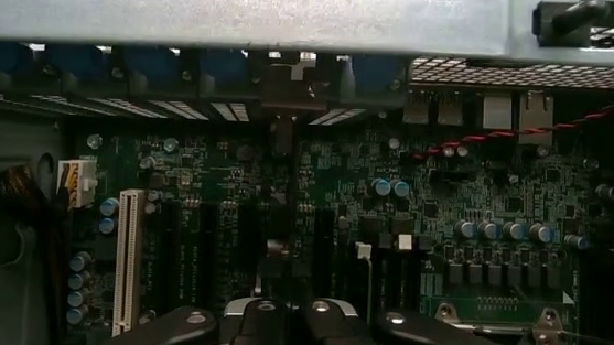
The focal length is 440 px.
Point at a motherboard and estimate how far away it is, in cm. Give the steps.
Position in the image: (465, 235)
Edges: (71, 226), (589, 244)
Apparent size = √((589 - 71)² + (244 - 226)²) = 518 px
True size ≈ 27.7 cm
Depth = focal length × true size / apparent size = 440 × 27.7 / 518 = 23.5 cm
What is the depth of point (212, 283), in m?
0.23
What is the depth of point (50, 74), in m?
0.13
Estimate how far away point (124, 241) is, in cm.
22.1
